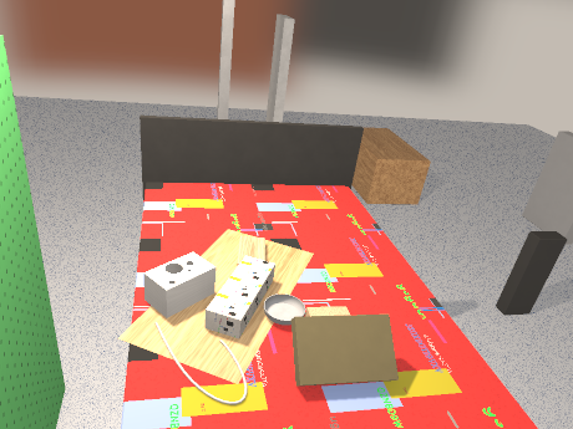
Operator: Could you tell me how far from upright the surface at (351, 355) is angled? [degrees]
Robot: 51
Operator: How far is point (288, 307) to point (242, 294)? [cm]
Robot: 10
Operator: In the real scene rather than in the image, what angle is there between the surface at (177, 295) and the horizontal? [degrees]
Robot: 90
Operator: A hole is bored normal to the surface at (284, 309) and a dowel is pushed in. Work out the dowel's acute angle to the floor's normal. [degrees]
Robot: 2
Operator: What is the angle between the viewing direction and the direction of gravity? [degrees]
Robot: 63
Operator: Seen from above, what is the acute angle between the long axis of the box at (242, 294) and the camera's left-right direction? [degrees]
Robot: 73
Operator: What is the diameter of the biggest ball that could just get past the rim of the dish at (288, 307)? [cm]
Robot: 8
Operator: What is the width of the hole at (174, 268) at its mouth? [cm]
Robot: 3
